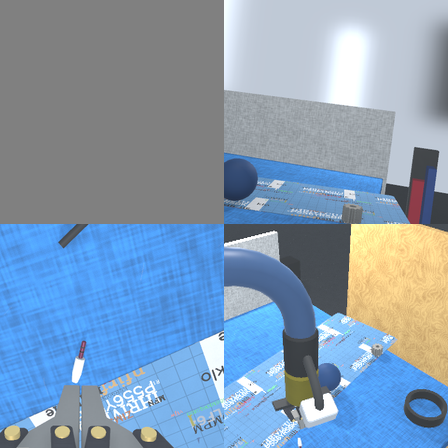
lens-to-spot at pixel 122,320 distance ... 18.6 cm
deeper object, the spot at pixel 128,251 vs the spot at pixel 165,342 ... the spot at pixel 165,342
shallower of the spot at pixel 200,410 and the spot at pixel 111,297 ... the spot at pixel 111,297
viewer distance to the plug near 78,363 ... 18.3 cm
the spot at pixel 206,272 camera distance ... 18.4 cm
the spot at pixel 42,387 depth (from camera) ... 19.3 cm
true distance the plug near 78,363 to the spot at pixel 200,410 ... 11.5 cm
